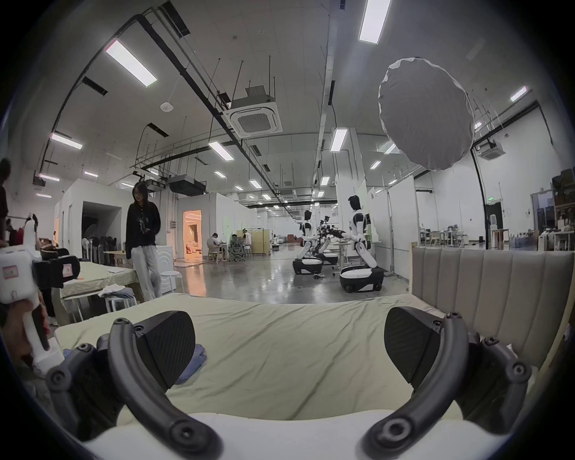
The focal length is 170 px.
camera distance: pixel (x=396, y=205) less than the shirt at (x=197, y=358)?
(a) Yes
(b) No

(b) No

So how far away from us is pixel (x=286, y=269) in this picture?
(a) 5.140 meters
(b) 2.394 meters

(a) 5.140 meters

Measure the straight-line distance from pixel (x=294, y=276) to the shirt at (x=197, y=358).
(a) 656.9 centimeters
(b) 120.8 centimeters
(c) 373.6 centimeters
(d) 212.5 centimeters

(c) 373.6 centimeters

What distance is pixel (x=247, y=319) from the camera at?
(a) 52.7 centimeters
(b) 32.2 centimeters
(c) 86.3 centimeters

(c) 86.3 centimeters

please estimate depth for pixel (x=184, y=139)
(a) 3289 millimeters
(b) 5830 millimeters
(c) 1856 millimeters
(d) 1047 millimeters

(b) 5830 millimeters

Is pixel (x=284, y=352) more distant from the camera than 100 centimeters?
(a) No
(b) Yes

(a) No

